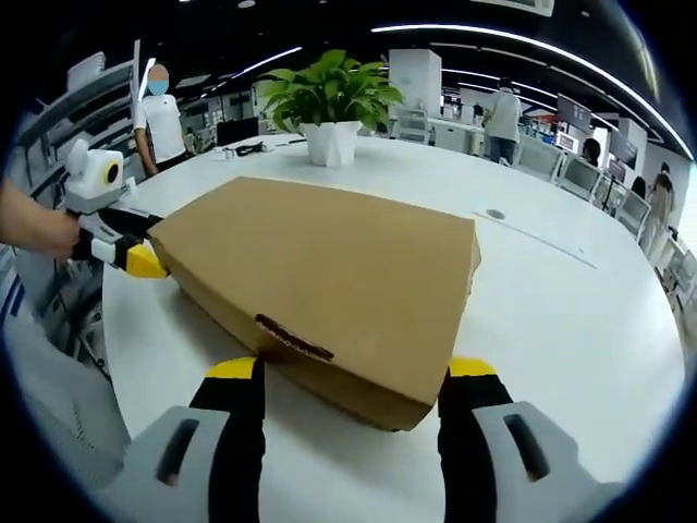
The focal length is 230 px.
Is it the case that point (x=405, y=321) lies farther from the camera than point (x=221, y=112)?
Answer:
no
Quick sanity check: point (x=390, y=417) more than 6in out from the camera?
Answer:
no
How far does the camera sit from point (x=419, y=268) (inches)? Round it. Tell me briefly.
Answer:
Maybe 5in.
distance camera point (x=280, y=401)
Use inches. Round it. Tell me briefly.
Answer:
Somewhere near 6in.
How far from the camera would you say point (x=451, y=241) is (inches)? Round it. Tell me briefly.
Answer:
5in, roughly.
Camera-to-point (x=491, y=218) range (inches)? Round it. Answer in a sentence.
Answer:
Its depth is about 14in.
